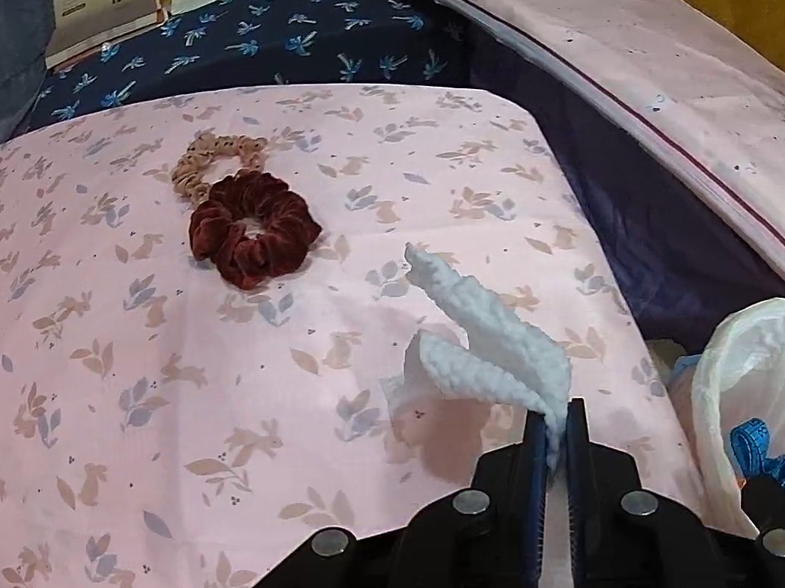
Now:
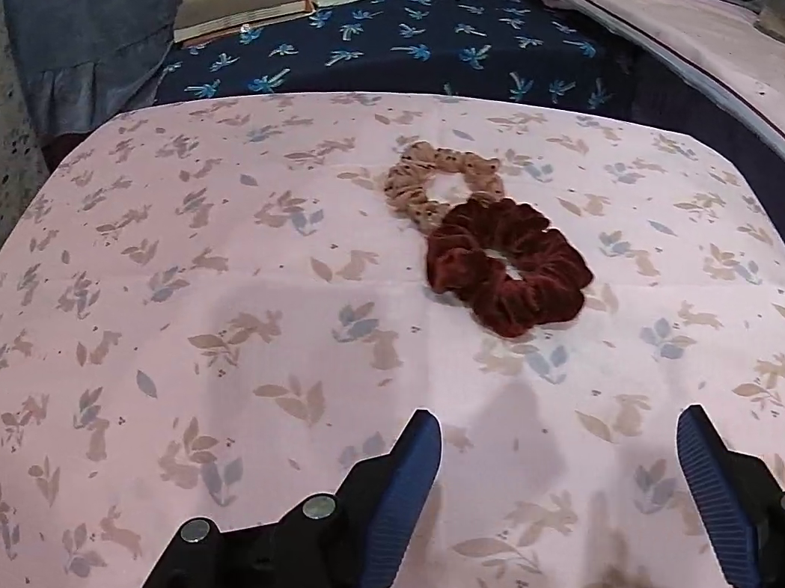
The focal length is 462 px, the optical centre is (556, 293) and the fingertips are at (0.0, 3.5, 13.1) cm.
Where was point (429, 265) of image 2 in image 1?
[190, 237]
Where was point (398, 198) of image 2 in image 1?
[179, 184]
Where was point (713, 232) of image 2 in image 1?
[472, 176]
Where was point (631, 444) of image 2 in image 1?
[337, 377]
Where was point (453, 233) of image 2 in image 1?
[209, 207]
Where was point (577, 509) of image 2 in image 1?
[282, 435]
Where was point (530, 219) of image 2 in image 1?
[268, 185]
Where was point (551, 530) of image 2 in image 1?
[260, 453]
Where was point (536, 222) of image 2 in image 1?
[273, 187]
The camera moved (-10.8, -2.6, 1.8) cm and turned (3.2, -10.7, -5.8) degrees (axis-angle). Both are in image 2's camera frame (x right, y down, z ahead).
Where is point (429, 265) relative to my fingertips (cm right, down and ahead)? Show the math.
Same point in image 1: (190, 237)
Lens distortion: too large to triangulate
Depth ~ 23.4 cm
Right of the camera ~ -6.6 cm
Down from the camera ~ -1.4 cm
Offset = (right, down, depth) - fingertips = (-6.6, -1.4, 23.4) - (0.0, 3.5, 13.1) = (-6.6, -4.9, 10.3) cm
Between the fingers? no
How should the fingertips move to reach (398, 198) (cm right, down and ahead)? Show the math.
Same point in image 1: (179, 184)
Lens distortion: too large to triangulate
Depth ~ 25.6 cm
Right of the camera ~ -9.3 cm
Down from the camera ~ -5.6 cm
Offset = (right, down, depth) - fingertips = (-9.3, -5.6, 25.6) - (0.0, 3.5, 13.1) = (-9.3, -9.1, 12.5) cm
Between the fingers? no
